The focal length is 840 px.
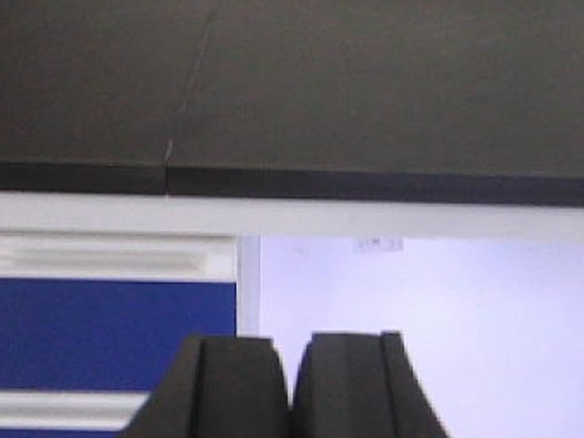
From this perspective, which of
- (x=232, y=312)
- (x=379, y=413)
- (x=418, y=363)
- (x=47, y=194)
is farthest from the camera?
(x=418, y=363)

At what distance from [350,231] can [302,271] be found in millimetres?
459

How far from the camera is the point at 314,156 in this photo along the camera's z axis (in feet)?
1.80

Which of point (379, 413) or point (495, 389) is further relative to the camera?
point (495, 389)

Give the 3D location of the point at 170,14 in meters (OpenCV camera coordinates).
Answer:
(-0.114, -0.192, 0.786)

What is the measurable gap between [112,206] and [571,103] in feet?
1.13

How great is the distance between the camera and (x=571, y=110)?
24.46 inches

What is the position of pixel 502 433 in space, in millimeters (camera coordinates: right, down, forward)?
(283, 289, 1161)

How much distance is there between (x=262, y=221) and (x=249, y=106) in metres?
0.10

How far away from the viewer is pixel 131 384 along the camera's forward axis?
65.6cm

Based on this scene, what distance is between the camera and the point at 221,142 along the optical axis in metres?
0.56

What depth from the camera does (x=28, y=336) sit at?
2.075ft

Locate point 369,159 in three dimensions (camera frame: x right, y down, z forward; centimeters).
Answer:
(5.0, -3.8, 54.6)

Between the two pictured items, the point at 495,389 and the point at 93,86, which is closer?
the point at 93,86

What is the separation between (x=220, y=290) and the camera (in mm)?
609

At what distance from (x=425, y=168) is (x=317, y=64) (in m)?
0.19

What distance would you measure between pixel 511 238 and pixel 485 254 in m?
0.46

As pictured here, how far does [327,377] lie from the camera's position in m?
0.11

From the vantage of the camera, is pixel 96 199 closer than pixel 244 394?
No

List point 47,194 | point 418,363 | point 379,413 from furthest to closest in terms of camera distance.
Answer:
1. point 418,363
2. point 47,194
3. point 379,413

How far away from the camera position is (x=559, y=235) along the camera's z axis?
1.842 ft

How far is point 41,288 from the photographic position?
2.003 ft

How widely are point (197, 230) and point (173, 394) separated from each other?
0.46m
